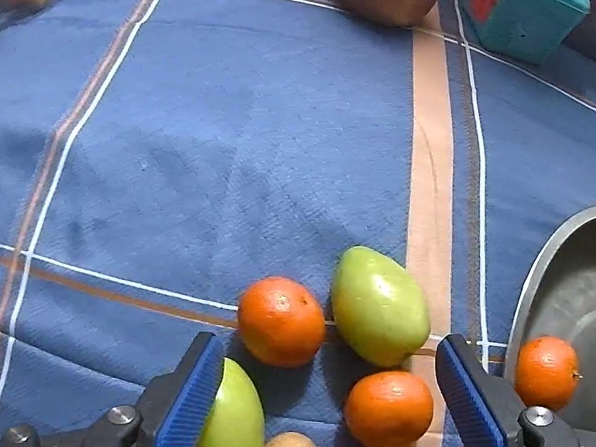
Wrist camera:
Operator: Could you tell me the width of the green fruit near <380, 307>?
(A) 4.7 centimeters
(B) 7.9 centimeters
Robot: A
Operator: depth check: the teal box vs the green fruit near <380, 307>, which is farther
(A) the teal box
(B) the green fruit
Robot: A
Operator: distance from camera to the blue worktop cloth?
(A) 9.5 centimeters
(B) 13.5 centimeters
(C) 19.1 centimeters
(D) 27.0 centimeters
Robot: C
